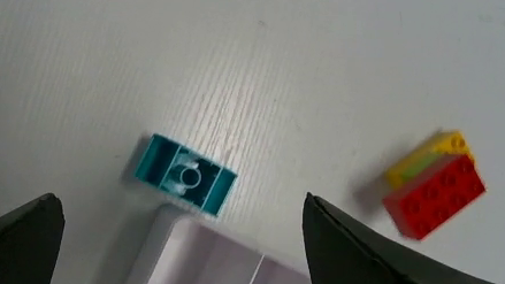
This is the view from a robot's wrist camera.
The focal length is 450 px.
Distance between end-effector fingertips and the yellow brick at pixel column 446, row 143?
I estimate 10.9 inches.

